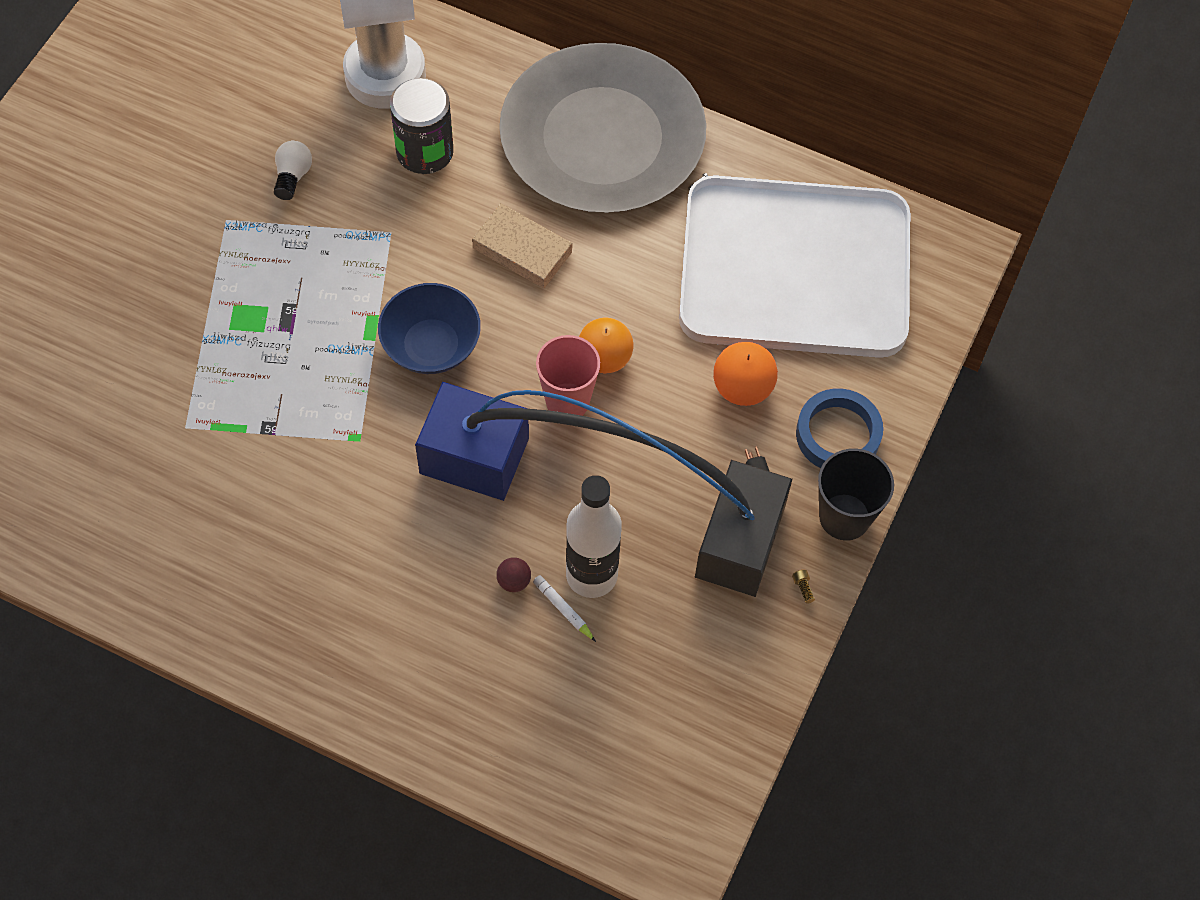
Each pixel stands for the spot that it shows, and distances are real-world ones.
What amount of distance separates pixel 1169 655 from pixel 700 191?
3.811ft

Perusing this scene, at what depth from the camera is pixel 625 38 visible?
112.65 inches

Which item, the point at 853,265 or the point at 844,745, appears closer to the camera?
the point at 853,265

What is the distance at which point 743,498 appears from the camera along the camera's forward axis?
6.915 feet

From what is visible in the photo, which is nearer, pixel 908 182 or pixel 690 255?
pixel 690 255

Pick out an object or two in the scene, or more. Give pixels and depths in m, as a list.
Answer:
- marker [562, 606]: 2.134 m
- ball [513, 574]: 2.122 m

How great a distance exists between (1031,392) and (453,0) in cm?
116.0

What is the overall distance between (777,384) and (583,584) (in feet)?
1.204

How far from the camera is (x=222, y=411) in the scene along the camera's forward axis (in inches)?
88.56

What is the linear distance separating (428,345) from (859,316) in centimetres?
53.3

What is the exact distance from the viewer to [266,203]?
2.384 m

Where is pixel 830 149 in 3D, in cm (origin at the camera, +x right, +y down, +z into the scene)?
(35.2, -45.8, 286.2)

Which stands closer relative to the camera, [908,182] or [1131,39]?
[908,182]

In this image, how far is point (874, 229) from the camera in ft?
7.815

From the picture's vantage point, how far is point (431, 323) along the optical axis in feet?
7.563

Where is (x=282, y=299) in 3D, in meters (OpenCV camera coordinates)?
(-0.393, -0.186, 2.321)

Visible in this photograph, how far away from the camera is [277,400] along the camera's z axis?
7.407 ft

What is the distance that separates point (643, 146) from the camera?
2.430 meters
